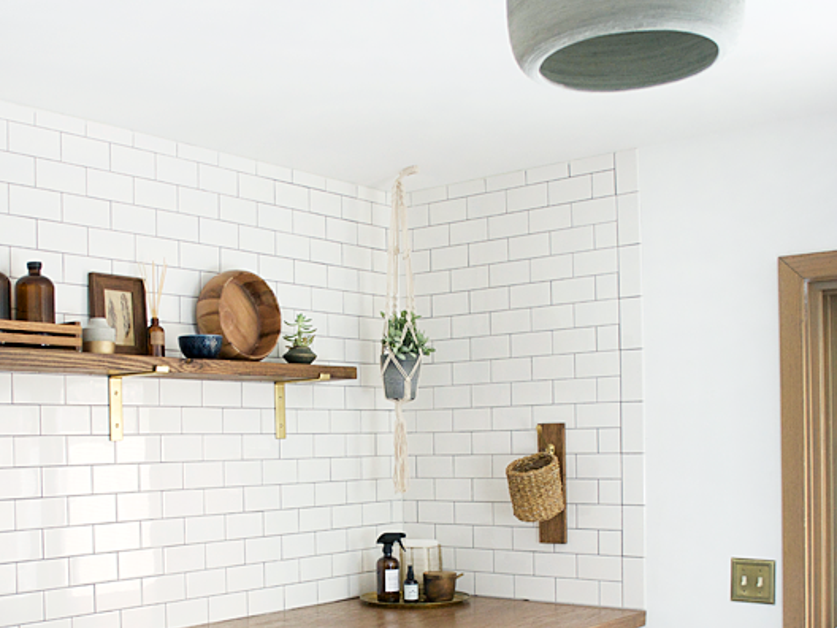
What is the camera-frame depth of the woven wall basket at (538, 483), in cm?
336.5
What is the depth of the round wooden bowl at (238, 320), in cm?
323.6
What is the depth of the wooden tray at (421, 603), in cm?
348.1
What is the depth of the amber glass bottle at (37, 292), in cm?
259.0
